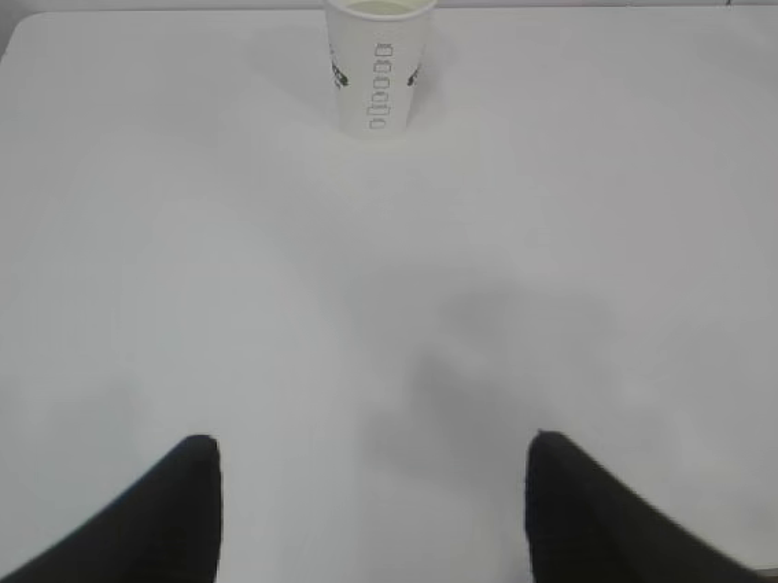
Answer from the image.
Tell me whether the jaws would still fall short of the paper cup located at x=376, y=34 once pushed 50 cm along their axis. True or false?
false
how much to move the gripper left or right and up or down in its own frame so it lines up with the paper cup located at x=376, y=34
right by 0.2 cm, then up by 8.5 cm
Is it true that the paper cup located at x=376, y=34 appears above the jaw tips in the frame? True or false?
true
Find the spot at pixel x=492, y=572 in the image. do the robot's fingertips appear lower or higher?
higher
